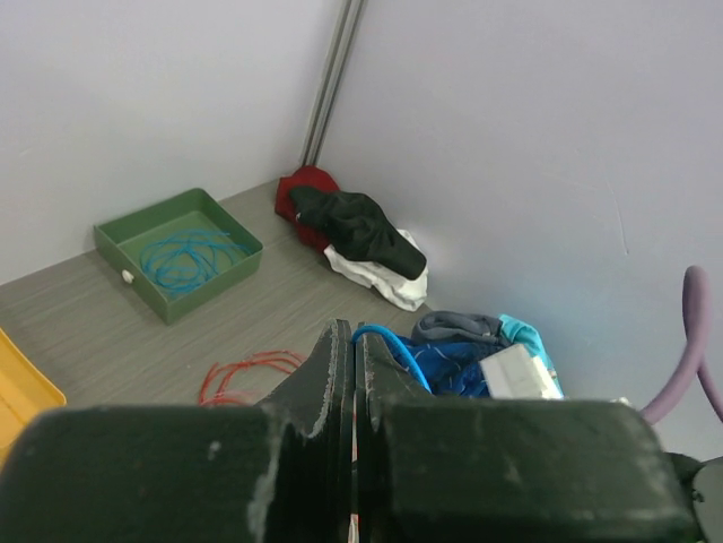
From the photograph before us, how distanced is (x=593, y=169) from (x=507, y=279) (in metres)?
0.243

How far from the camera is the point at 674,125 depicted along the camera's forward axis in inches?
21.53

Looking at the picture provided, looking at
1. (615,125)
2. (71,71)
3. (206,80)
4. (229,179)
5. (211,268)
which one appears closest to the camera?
(71,71)

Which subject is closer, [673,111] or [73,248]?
[673,111]

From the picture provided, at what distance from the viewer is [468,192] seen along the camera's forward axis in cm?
77.6

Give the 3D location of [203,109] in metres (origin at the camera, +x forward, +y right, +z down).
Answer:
(0.691, -0.249, -0.258)

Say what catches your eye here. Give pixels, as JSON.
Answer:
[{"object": "red cable", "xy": [246, 363]}, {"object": "blue cable", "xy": [398, 346]}]

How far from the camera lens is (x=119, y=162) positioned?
0.645m

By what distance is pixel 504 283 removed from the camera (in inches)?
31.76

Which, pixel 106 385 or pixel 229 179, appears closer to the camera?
pixel 106 385

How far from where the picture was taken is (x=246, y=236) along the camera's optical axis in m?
0.784

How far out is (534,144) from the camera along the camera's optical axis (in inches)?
26.23

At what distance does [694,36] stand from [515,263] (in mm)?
386

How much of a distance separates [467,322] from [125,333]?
20.40 inches

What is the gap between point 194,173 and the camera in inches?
30.62

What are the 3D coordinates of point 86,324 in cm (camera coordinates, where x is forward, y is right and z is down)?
(64.0, -40.2, 7.3)

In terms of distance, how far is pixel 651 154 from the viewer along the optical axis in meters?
0.576

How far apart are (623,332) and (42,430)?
80.5 cm
